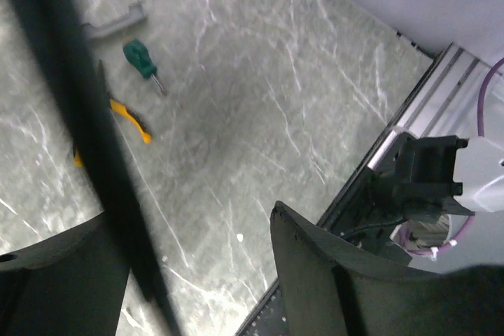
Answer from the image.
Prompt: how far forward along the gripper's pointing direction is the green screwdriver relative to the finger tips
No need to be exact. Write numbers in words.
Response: Three hundred twenty-seven millimetres

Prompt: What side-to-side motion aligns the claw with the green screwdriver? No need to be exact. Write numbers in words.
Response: Left: one hundred sixteen millimetres

